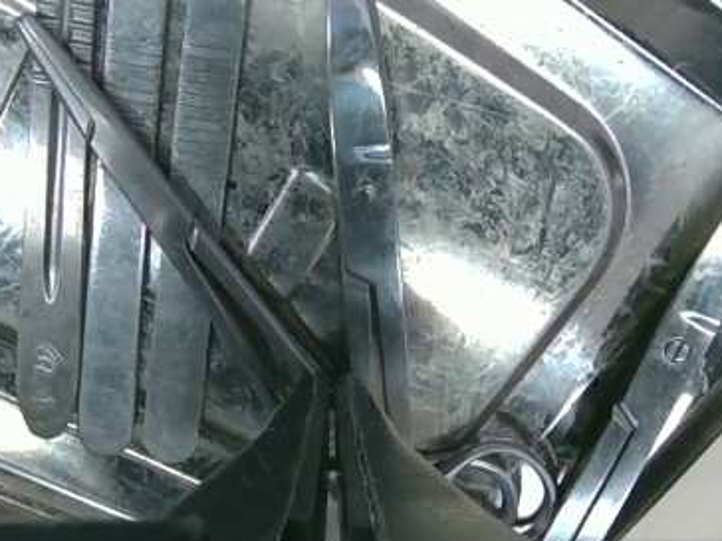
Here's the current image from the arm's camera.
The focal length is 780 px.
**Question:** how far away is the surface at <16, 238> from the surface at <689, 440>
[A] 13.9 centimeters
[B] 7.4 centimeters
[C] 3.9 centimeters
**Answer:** A

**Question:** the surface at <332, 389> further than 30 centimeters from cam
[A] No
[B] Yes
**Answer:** A

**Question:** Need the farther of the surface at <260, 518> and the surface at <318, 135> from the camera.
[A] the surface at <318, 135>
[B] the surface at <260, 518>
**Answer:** A

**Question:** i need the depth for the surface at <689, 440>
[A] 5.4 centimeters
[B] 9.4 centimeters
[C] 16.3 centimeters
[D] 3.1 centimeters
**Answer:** C

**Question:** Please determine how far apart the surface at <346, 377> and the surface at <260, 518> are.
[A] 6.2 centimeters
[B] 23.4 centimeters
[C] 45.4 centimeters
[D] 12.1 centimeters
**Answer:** A

